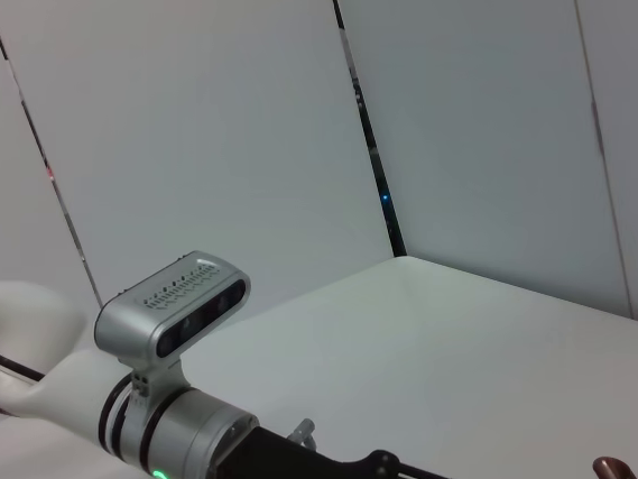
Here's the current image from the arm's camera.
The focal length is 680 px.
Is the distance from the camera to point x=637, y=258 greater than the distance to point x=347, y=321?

No

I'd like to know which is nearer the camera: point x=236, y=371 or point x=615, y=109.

Point x=615, y=109

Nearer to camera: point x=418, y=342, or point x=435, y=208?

Point x=418, y=342

